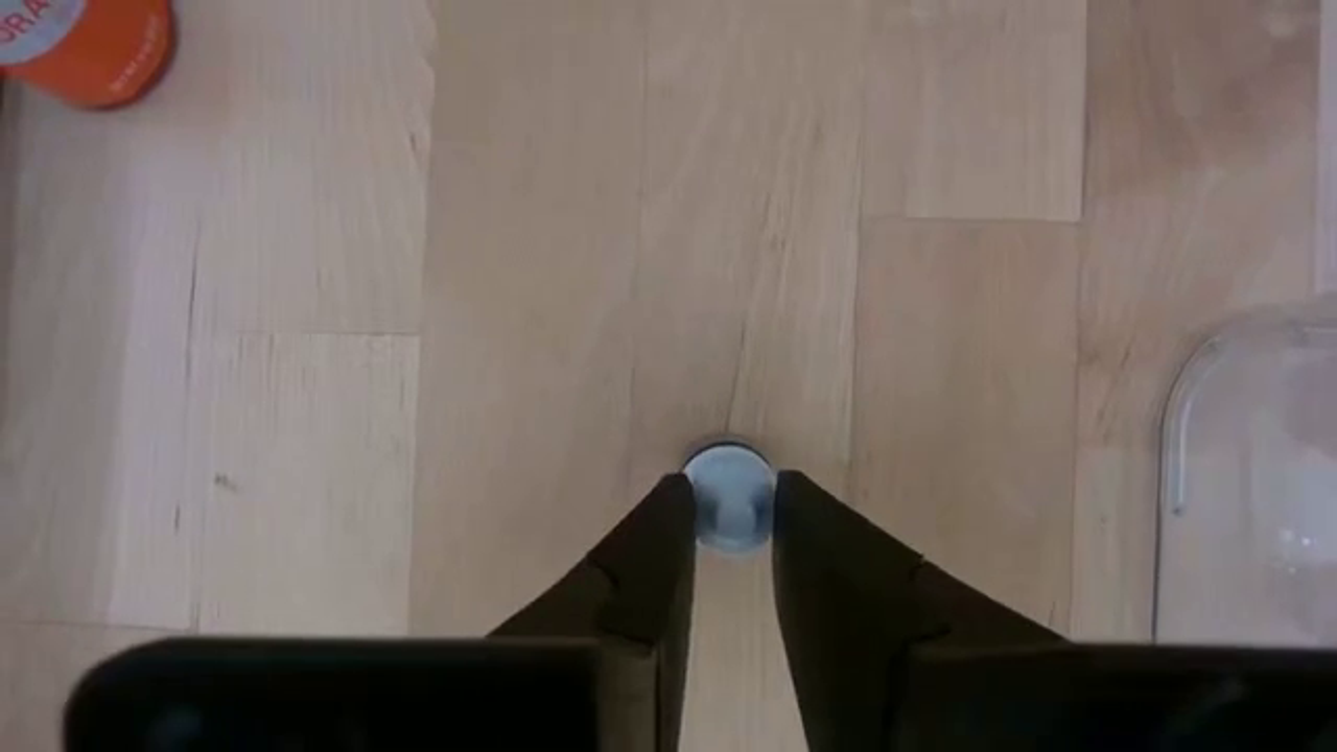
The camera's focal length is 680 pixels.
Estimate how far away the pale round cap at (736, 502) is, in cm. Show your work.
Real span ≈ 1.8 cm
Endpoints: (724, 444), (746, 550)
Span in the image = √((746 - 724)² + (550 - 444)²) = 108 px
Depth = focal length × real span / span in the image = 680 × 1.8 / 108 = 11.3 cm
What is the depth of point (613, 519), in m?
0.142
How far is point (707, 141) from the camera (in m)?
0.144
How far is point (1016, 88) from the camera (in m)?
0.143
